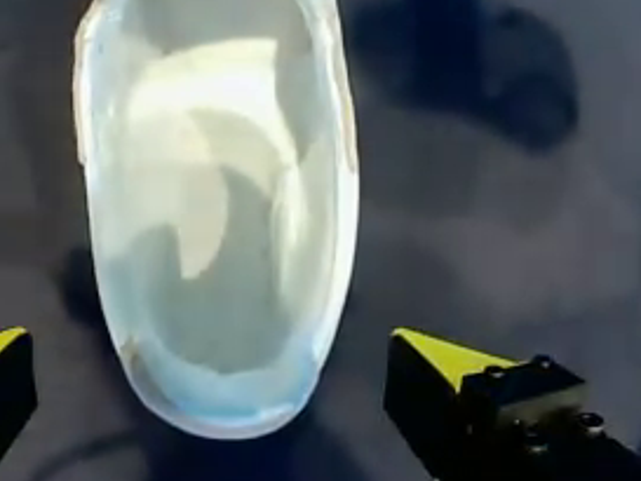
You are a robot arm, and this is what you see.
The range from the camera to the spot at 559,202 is 285 mm.
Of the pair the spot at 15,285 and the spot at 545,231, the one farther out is the spot at 545,231.
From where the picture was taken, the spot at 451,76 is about 265 mm away.
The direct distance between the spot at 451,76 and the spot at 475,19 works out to 44 mm.
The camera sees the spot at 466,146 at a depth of 267 mm.
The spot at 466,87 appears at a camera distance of 267 mm.
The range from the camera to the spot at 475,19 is 270 mm.
